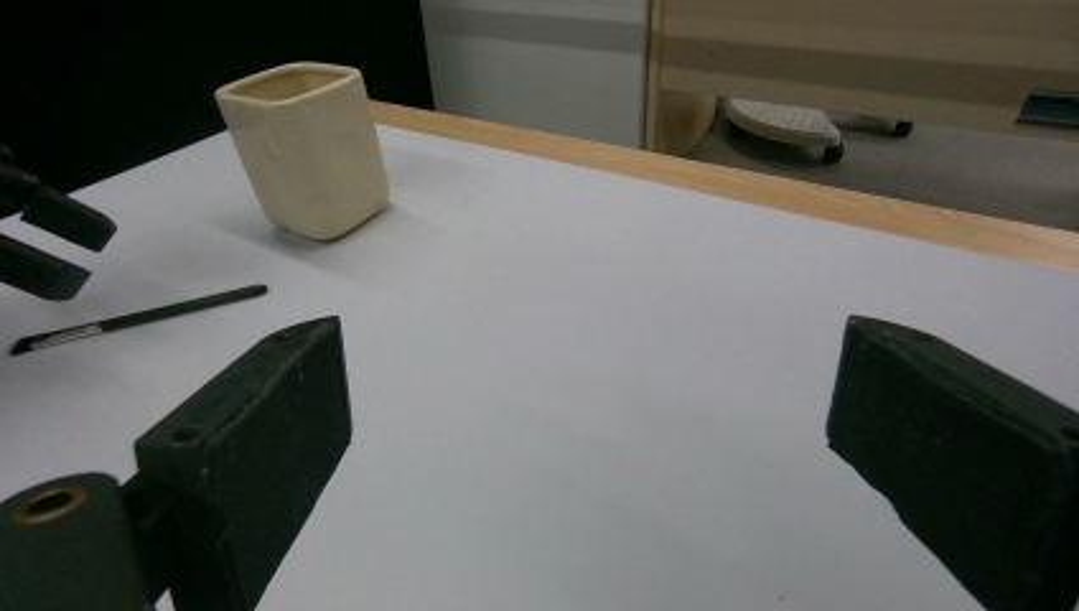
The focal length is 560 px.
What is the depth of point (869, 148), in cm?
182.4
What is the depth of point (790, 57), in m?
1.296
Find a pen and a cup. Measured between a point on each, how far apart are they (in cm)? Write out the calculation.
Pen: at (62, 337), depth ≈ 34.8 cm
Cup: at (293, 108), depth ≈ 34.8 cm
Difference in the image plane ≈ 20.7 cm
Depth difference = 34.8 − 34.8 = 0.0 cm
Total distance = √(difference in the image plane² + depth difference²) = √(20.7² + 0.0²) = 20.7 cm
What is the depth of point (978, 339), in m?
0.294
